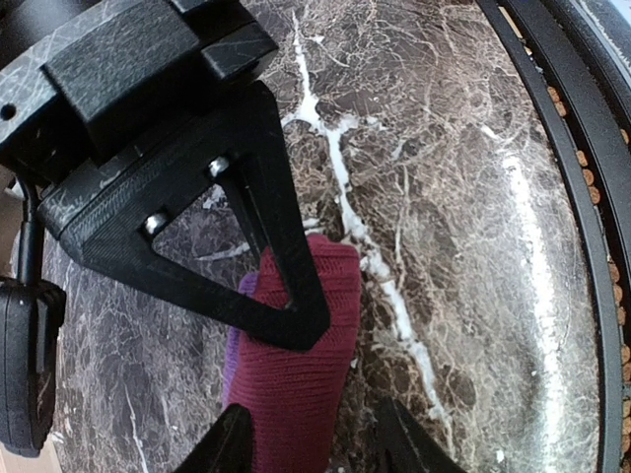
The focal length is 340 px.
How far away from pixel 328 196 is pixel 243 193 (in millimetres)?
61

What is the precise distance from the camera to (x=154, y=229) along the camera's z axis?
0.07 metres

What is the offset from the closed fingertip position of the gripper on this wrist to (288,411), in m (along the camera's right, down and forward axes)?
(-0.008, 0.005, 0.011)

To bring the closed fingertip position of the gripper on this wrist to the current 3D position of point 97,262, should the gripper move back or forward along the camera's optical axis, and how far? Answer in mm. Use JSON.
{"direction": "back", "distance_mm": 24}

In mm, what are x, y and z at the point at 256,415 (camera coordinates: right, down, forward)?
(-16, 58, 99)

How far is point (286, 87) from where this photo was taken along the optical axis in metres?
0.18

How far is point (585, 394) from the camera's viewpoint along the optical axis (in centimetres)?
8.7

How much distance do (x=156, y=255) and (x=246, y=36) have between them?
0.178ft

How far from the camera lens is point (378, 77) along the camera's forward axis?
0.16 meters

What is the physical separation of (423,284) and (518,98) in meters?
0.10

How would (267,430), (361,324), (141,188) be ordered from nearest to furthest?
(141,188) → (267,430) → (361,324)

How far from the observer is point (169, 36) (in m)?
0.05

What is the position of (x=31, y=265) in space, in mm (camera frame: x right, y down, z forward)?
(-77, 8, 73)

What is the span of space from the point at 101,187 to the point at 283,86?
0.487 feet

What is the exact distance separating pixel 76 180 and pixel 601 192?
0.587 feet

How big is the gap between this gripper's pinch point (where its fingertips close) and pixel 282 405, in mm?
15

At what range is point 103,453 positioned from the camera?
0.560 ft

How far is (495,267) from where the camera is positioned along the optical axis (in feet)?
0.38

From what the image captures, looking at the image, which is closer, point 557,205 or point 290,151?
point 557,205

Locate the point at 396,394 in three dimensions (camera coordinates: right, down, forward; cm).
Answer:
(3.4, 6.0, 11.8)

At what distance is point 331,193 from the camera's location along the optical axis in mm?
154

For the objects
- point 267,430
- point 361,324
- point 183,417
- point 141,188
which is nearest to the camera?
point 141,188

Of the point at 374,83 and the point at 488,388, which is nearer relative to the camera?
the point at 488,388

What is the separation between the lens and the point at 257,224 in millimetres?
105

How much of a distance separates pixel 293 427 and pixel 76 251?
0.09 metres

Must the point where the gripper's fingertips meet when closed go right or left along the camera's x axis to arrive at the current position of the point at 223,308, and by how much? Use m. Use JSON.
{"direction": "left", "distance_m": 0.025}
